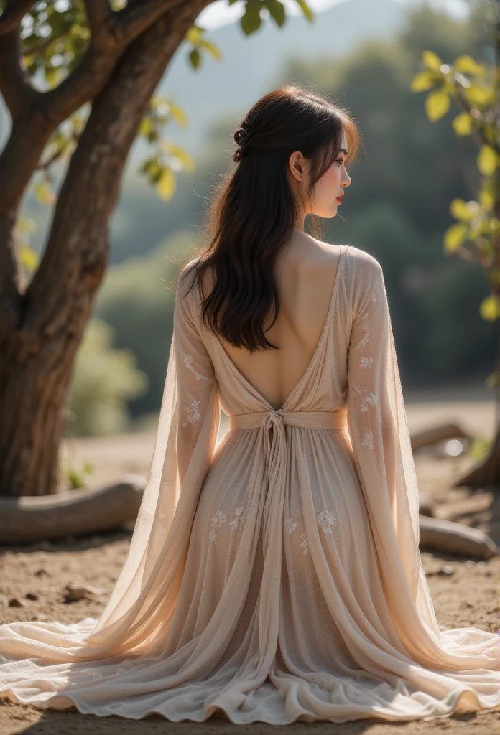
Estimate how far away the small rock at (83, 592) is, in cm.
337.5
